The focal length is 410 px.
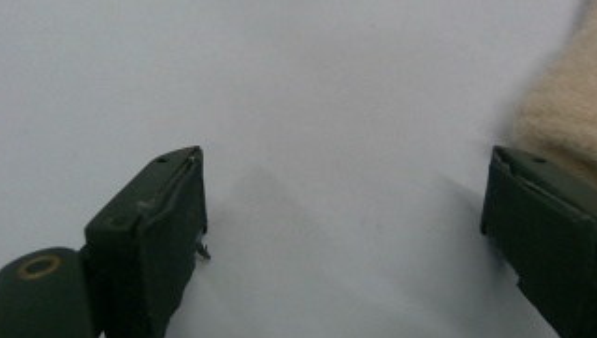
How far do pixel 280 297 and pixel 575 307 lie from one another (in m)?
0.06

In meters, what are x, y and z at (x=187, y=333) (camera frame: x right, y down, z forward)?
(-0.026, 0.039, 0.098)

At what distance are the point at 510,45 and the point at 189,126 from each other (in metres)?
0.11

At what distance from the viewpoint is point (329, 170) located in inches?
4.55

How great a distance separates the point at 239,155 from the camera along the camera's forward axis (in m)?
0.12

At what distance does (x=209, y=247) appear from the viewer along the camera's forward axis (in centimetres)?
10.7

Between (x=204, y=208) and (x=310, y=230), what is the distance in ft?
0.09

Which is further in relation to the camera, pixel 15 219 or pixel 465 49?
pixel 465 49

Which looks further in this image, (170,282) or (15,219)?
(15,219)

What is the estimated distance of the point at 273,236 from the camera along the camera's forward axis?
0.11 metres

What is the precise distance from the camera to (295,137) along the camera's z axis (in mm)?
121

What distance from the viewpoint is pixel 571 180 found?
0.07 meters

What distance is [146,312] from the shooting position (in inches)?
2.61

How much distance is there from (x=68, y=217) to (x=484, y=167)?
0.383 ft

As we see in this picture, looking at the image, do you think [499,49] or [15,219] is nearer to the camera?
[15,219]

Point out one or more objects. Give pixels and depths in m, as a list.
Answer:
- grey table mat [103,38]: 0.141 m

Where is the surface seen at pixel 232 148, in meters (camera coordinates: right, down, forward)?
(-0.019, -0.006, 0.120)

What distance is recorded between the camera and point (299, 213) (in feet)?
0.36
